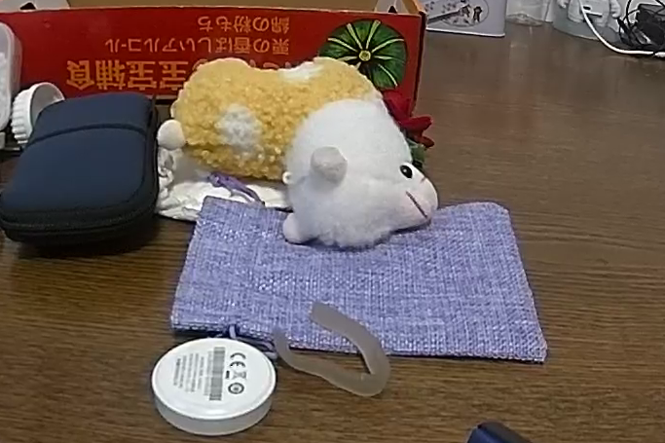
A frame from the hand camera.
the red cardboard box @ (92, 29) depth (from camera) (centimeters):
46.3
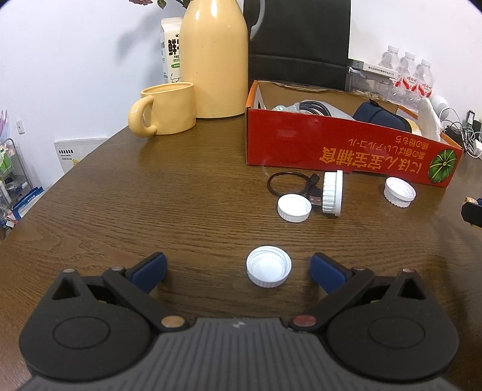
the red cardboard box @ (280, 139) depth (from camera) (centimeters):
24.0
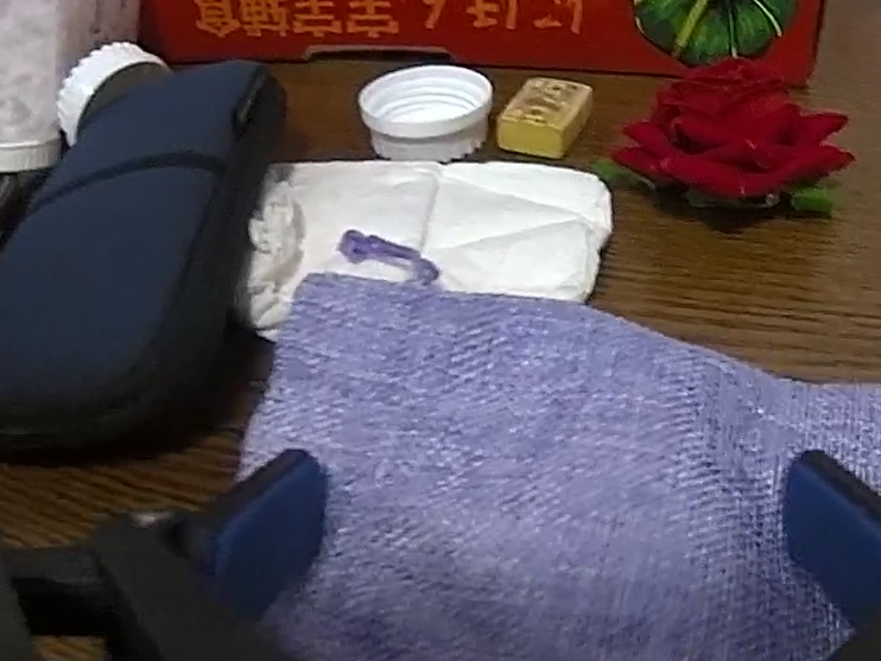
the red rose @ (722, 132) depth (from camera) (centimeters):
22.9
